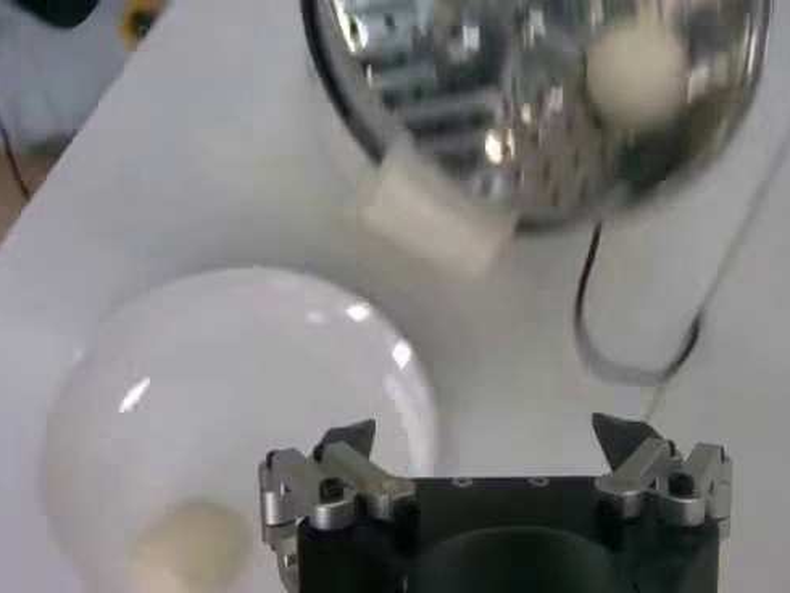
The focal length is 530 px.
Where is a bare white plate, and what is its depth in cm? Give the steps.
Location: (250, 358)
Edge pixels: (47, 428), (436, 432)
Size in pixels = √((436 − 47)² + (432 − 428)²) = 389 px
Actual size ≈ 30.4 cm
Distance from the camera = focal length × actual size / size in pixels = 530 × 30.4 / 389 = 41.4 cm
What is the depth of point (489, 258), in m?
0.313
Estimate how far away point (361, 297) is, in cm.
48.6
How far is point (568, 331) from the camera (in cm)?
55.2
